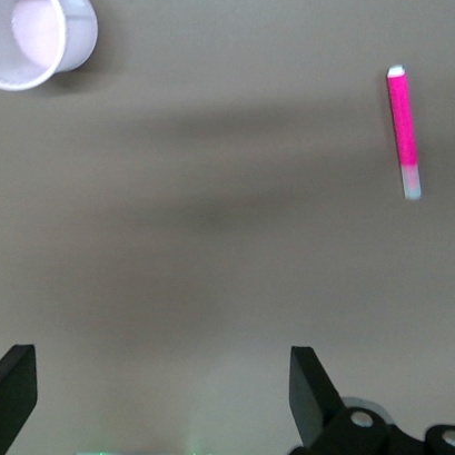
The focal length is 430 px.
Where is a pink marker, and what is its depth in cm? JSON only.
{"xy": [396, 77], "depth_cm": 39.1}
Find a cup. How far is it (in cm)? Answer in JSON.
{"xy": [21, 27], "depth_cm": 39.9}
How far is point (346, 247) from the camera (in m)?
0.47
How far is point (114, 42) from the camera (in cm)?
40.4
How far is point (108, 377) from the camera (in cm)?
55.3
